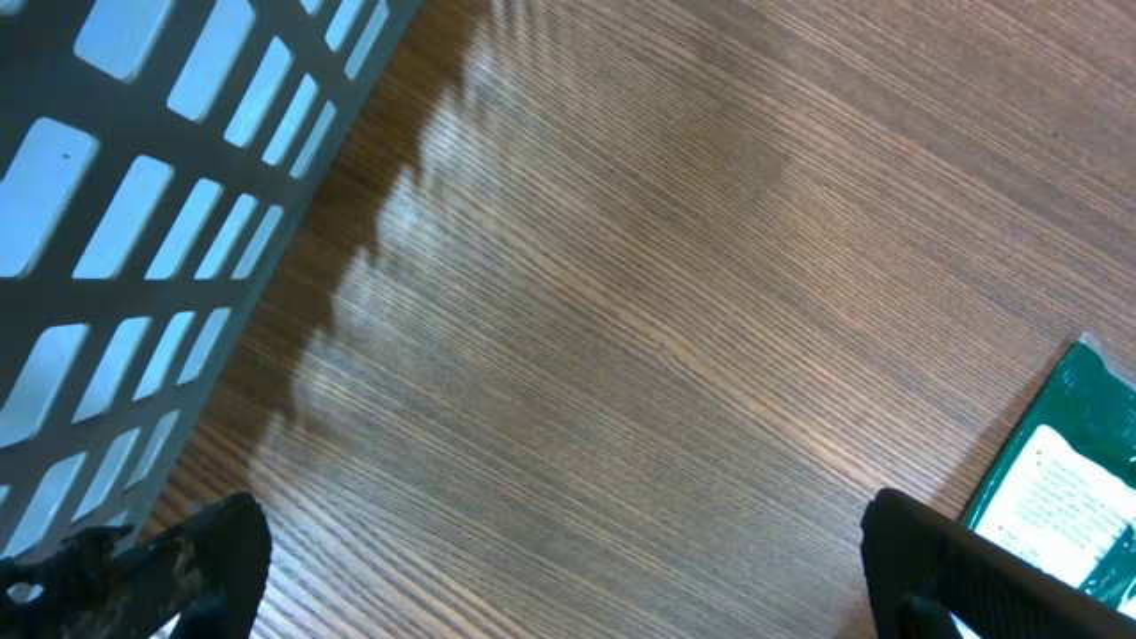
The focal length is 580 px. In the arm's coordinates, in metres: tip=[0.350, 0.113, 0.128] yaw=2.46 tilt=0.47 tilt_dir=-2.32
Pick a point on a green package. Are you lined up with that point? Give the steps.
Green package: pixel (1051, 508)
Going straight down, the gripper lands at: (556, 407)
Offset right in the image ≈ 0.205 m
Offset up in the image ≈ -0.040 m
Image right, in the arm's axes = (cos(yaw), sin(yaw)) = (cos(2.46), sin(2.46)) = (-0.777, 0.630)
Image up, in the arm's axes = (-sin(yaw), cos(yaw)) = (-0.630, -0.777)
Move = offset right × image right + offset up × image up = 0.205 × (-0.777, 0.630) + (-0.040) × (-0.630, -0.777) = (-0.134, 0.160) m
Target = tip + move = (0.350, 0.113) + (-0.134, 0.160) = (0.216, 0.273) m
Distance to move = √((-0.134)² + 0.160²) = 0.209 m
Lined up (within 0.02 m)? 0.209 ≥ 0.02, so no
